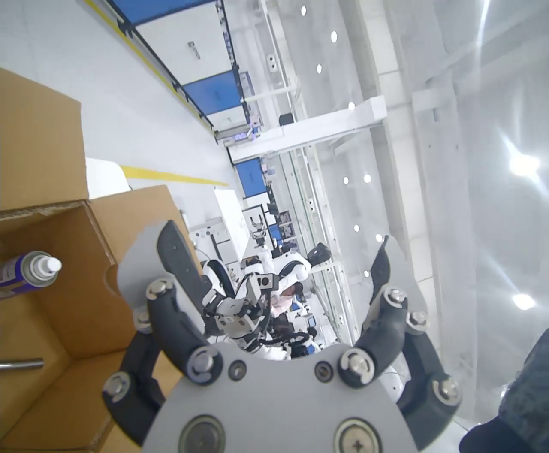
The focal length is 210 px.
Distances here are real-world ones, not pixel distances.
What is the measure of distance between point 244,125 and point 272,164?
5.752ft

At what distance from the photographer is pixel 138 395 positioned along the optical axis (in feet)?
0.21

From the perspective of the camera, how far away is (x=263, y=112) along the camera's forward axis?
5.88 metres

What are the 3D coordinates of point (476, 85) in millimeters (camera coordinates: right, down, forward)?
(2858, -2067, 2691)

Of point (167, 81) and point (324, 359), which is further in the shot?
point (167, 81)

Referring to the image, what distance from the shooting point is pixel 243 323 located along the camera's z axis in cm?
34.6

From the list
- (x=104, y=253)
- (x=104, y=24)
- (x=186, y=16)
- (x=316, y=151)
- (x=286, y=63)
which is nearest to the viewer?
(x=104, y=253)

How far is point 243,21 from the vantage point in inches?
190.94

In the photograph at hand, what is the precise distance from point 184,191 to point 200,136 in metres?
1.97

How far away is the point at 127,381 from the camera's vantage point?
0.213 feet

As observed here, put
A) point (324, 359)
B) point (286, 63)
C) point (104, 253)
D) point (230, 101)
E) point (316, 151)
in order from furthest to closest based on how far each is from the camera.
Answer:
point (316, 151), point (286, 63), point (230, 101), point (104, 253), point (324, 359)

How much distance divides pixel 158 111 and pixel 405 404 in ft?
10.57

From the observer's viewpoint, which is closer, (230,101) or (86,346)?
(86,346)

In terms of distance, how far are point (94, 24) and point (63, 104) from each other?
8.065 ft

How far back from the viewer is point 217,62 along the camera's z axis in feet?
9.56

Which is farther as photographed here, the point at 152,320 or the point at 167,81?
the point at 167,81

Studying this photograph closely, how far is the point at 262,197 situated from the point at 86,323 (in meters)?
6.66

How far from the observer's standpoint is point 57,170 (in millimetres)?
204

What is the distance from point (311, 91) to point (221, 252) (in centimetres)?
506.2

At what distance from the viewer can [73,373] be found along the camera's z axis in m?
0.27

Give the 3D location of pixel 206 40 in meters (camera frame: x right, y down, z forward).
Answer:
(-0.933, -2.331, 2.442)

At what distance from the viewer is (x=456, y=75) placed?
293.2cm

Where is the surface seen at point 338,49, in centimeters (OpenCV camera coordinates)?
(131.5, -405.3, 450.4)
